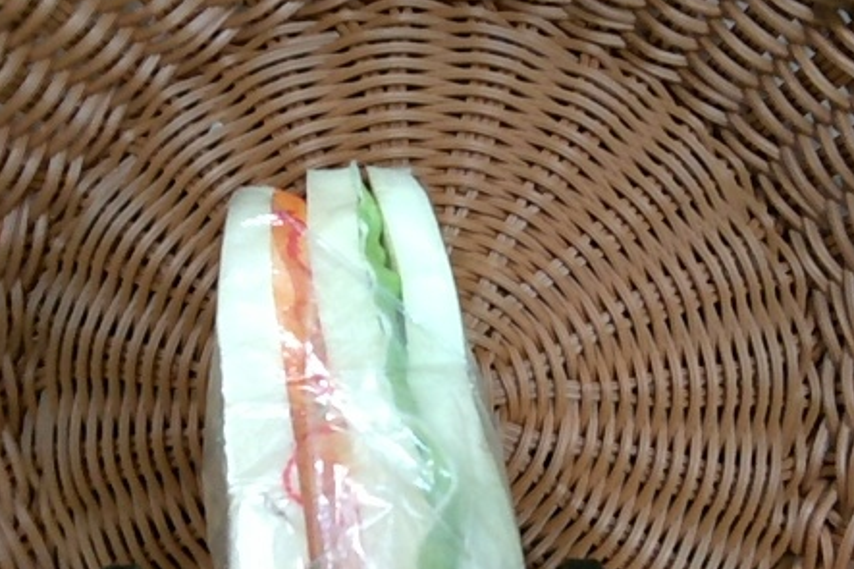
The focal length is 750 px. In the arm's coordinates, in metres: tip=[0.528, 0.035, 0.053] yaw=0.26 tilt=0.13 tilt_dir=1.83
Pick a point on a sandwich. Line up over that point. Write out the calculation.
Sandwich: pixel (361, 504)
Going straight down, the gripper lands at: (347, 542)
Error right in the image: about 0.005 m
Error up in the image: about 0.017 m
Image right, in the arm's axes = (cos(yaw), sin(yaw)) = (cos(0.26), sin(0.26)) = (0.966, 0.257)
Image up, in the arm's axes = (-sin(yaw), cos(yaw)) = (-0.257, 0.966)
Move = error right * image right + error up * image up = 0.005 * (0.966, 0.257) + 0.017 * (-0.257, 0.966) = (0.000, 0.018) m
Target = tip + move = (0.528, 0.035) + (0.000, 0.018) = (0.528, 0.053) m
Length of the move = sqrt(0.000^2 + 0.018^2) = 0.018 m
Lined up already (within 0.02 m)? 0.018 < 0.02, so yes
